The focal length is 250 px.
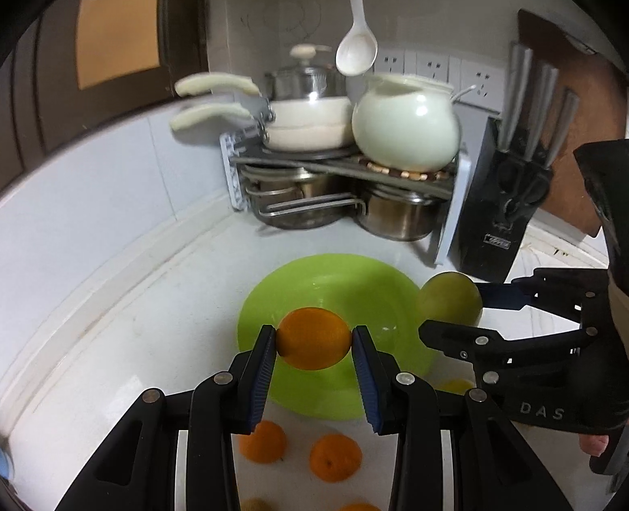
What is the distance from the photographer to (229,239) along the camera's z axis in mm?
422

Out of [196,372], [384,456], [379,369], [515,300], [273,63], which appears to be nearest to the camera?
[379,369]

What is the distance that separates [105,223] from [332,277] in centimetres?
35.0

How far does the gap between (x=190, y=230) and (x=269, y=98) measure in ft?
0.881

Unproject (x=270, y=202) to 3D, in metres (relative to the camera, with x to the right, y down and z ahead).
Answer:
(-0.072, -0.087, 0.395)

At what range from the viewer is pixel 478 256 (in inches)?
12.02

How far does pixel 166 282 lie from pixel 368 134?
1.181ft

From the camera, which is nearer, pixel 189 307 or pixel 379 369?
pixel 379 369

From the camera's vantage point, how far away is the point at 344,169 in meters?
0.321

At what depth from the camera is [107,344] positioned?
0.792 ft

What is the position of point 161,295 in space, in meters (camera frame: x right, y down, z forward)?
(-0.227, 0.057, 0.317)

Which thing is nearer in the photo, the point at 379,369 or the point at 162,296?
the point at 379,369

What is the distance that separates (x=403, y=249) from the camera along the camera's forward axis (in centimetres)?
38.2

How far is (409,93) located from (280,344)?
11.19 inches

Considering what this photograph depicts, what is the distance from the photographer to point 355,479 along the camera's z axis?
14.2 cm

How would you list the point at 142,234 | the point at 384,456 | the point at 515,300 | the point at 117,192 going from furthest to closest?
the point at 142,234
the point at 117,192
the point at 384,456
the point at 515,300

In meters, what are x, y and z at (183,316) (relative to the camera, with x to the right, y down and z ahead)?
(-0.171, 0.078, 0.288)

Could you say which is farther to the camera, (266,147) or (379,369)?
(266,147)

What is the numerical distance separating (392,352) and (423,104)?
28.0 cm

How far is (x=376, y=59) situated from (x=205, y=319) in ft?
1.752

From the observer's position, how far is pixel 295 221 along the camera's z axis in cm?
41.4

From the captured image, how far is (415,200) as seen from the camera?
1.100ft

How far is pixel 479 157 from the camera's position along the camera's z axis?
0.997 ft
